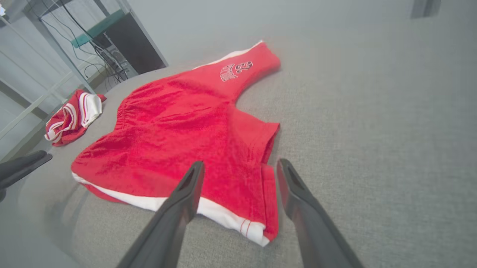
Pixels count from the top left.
Need to know how long the garment seen at x=68, y=123 is before moving on. I need it in mm.
=> Approximately 154 mm.
